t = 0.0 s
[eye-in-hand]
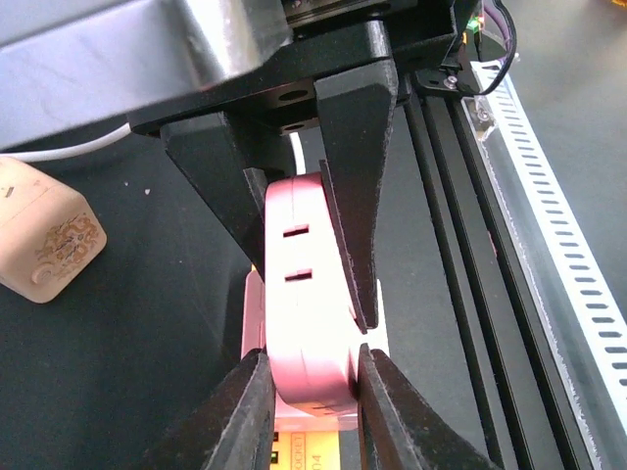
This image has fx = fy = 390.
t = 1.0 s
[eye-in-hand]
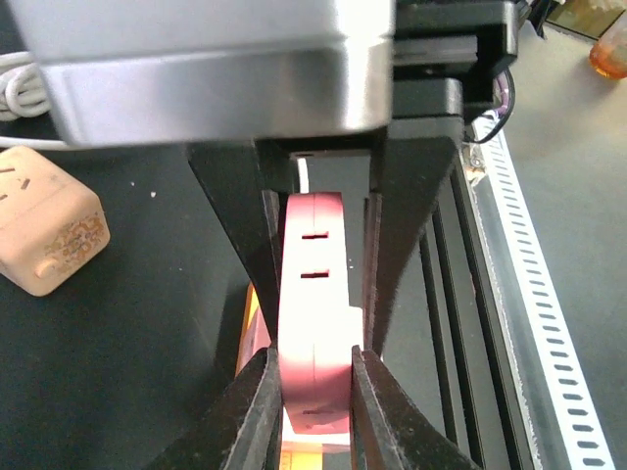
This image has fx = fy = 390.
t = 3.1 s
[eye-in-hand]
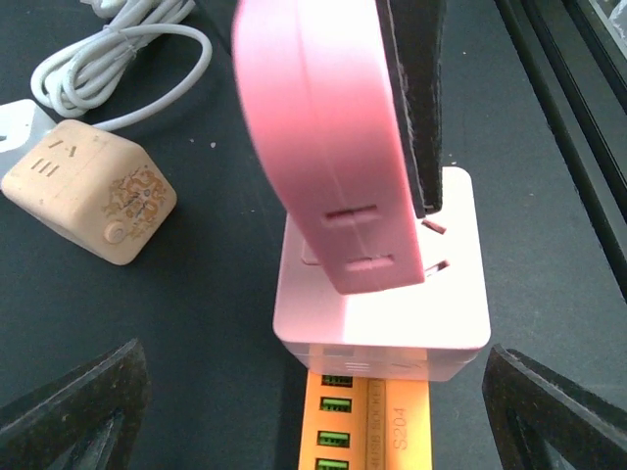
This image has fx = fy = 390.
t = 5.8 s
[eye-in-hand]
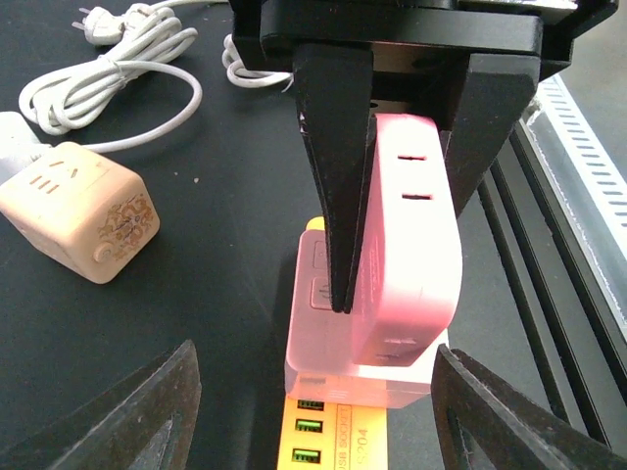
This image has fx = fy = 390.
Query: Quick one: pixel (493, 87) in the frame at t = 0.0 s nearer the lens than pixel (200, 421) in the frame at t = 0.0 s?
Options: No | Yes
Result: No
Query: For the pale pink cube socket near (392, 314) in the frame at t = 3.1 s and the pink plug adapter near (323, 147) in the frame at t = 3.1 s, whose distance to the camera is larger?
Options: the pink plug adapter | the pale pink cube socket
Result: the pale pink cube socket
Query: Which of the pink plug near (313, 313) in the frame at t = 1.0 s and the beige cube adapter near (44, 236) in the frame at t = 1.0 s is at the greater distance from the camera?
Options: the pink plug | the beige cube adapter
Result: the beige cube adapter
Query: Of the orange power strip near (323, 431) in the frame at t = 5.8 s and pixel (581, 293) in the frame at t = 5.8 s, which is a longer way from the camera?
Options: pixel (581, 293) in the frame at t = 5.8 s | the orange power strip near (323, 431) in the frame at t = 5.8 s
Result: pixel (581, 293) in the frame at t = 5.8 s
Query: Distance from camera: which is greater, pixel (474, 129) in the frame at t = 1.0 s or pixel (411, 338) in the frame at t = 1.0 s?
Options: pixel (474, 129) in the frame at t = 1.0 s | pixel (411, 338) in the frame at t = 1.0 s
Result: pixel (474, 129) in the frame at t = 1.0 s
